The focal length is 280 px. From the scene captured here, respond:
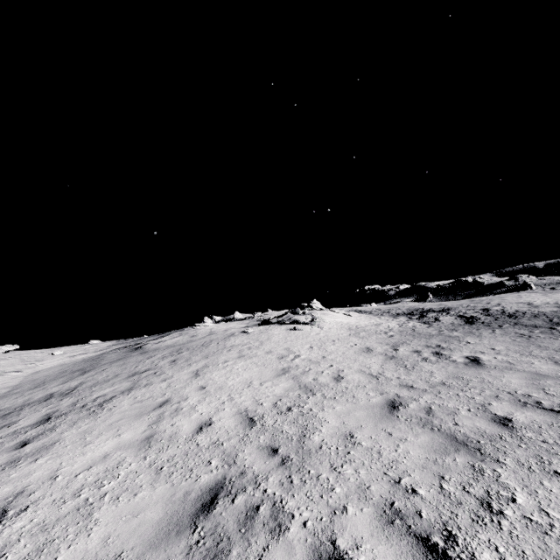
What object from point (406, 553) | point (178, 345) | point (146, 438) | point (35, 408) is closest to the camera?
point (406, 553)

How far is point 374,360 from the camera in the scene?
10070mm

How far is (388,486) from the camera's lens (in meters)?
3.75

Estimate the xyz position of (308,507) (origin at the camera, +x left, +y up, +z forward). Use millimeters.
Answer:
(-364, -2919, 3586)

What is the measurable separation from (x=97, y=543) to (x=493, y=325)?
16111mm

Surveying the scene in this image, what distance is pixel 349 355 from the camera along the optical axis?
1101cm

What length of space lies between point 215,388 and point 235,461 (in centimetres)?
379

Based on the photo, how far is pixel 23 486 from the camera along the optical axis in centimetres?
477

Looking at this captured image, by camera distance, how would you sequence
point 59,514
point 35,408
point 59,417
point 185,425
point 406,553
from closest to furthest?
1. point 406,553
2. point 59,514
3. point 185,425
4. point 59,417
5. point 35,408

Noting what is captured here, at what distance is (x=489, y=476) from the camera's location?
372cm

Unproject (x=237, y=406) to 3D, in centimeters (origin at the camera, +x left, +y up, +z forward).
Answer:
(107, -320, 709)

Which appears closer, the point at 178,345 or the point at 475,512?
the point at 475,512

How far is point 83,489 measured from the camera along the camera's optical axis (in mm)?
4555

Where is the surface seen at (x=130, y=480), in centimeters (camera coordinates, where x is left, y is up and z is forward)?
(248, -334, 465)

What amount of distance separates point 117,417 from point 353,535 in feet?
21.1

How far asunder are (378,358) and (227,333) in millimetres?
8825

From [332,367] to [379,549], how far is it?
22.0 ft

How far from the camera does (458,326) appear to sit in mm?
14969

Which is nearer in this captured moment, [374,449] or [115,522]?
[115,522]

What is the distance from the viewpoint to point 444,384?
23.1 feet

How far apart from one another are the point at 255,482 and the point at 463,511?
271 centimetres

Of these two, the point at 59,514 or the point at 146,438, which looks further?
the point at 146,438

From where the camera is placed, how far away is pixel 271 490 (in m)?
4.00
